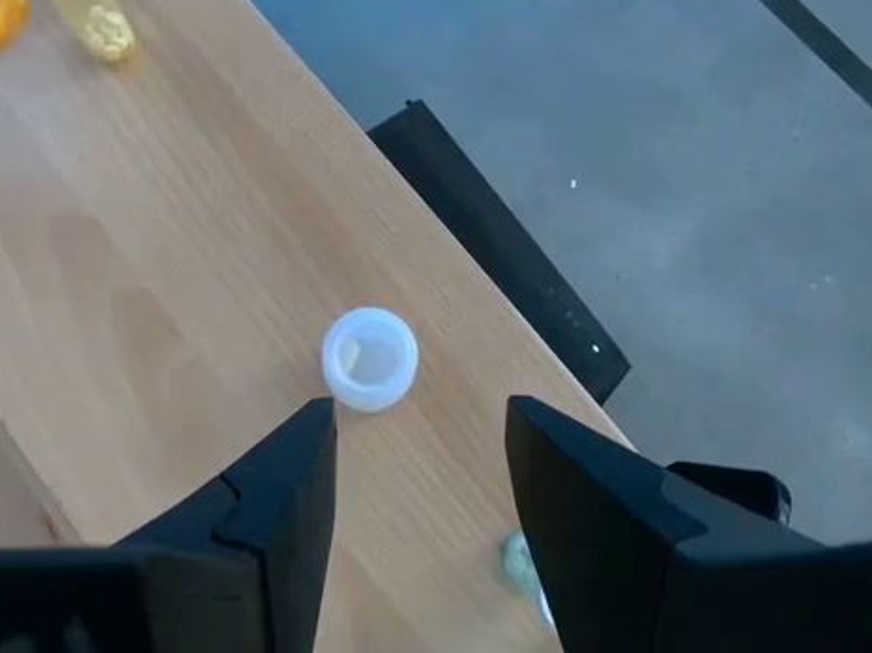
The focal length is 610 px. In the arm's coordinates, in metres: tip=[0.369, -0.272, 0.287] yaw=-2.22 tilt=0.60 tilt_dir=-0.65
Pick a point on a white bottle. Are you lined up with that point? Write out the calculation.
White bottle: pixel (371, 360)
Spot straight below the gripper: (398, 444)
Gap right in the image ≈ -0.012 m
Gap up in the image ≈ 0.025 m
Image right, in the arm's axes = (cos(yaw), sin(yaw)) = (cos(-2.22), sin(-2.22)) = (-0.605, -0.797)
Image up, in the arm's axes = (-sin(yaw), cos(yaw)) = (0.797, -0.605)
Move = gap right × image right + gap up × image up = -0.012 × (-0.605, -0.797) + 0.025 × (0.797, -0.605) = (0.027, -0.006) m
Goal = tip + move = (0.369, -0.272) + (0.027, -0.006) = (0.396, -0.278) m
Length of the move = √(0.027² + (-0.006)²) = 0.028 m
Lined up (within 0.02 m)? 0.028 ≥ 0.02, so no
